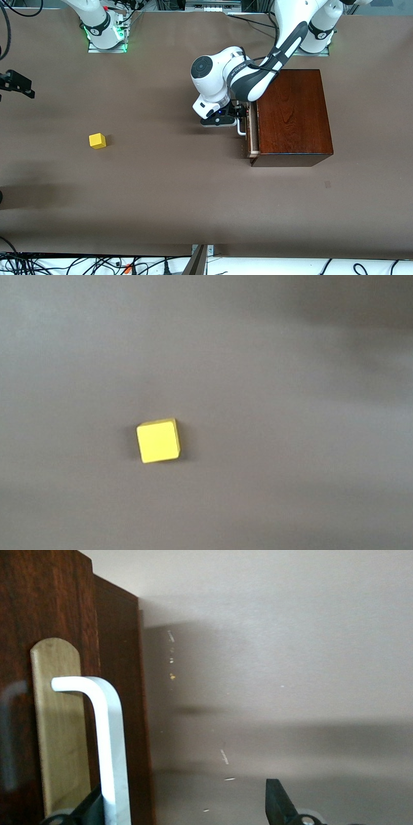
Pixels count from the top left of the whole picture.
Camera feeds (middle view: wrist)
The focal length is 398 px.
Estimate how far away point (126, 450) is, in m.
0.58
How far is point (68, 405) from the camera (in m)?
0.57
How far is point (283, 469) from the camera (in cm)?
57.6
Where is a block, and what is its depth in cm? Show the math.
Pixel: (159, 440)
Edges: (138, 444), (180, 438)
Apparent span = sqrt((180 - 138)**2 + (444 - 438)**2) = 42 px
Actual span ~ 5.6 cm
Depth = focal length * actual span / apparent span = 398 * 5.6 / 42 = 53.1 cm
